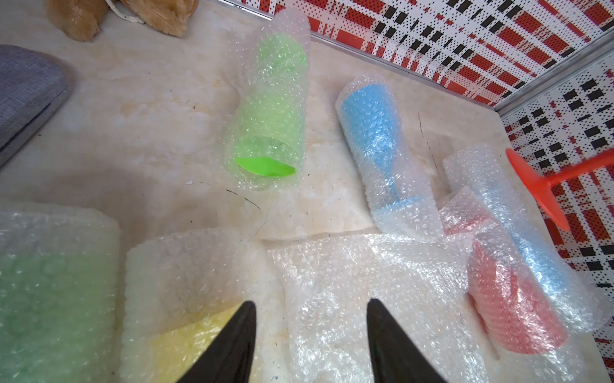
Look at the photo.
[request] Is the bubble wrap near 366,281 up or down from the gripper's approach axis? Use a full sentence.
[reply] For pointing at the bubble wrap near 366,281, the required vertical shift in the gripper frame is down.
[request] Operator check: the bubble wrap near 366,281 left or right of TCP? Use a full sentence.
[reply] For alignment with the bubble wrap near 366,281, the direction of travel is right.
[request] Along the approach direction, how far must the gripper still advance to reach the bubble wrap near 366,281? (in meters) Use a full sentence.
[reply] Ignoring sideways offset, the bubble wrap near 366,281 is ahead of the fingertips along the tool axis by 0.144 m.
